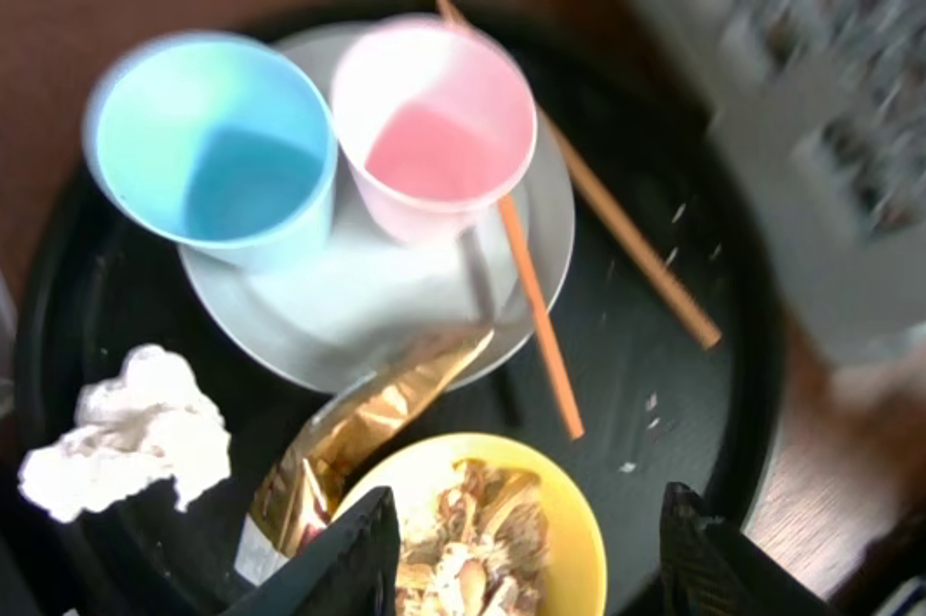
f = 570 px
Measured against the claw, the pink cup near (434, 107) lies left.
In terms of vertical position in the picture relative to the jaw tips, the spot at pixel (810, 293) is further up.
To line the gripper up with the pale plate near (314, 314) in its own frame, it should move 10.6 cm left and 4.8 cm down.
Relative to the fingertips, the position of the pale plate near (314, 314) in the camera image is higher.
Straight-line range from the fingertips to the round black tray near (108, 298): 25.2 cm.
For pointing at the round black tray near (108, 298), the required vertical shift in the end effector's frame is down.
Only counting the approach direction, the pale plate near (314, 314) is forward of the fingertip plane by 17.5 cm.
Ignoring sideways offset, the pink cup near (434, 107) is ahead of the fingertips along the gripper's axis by 18.4 cm.
